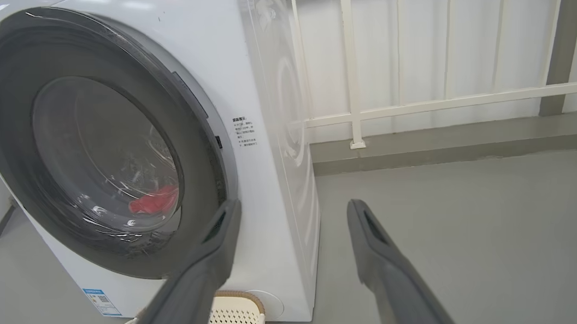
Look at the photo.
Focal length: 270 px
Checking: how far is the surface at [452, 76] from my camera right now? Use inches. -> 49.6in
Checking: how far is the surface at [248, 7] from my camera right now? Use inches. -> 15.5in
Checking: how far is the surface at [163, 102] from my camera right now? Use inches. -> 14.7in
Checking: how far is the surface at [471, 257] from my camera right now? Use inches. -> 28.3in
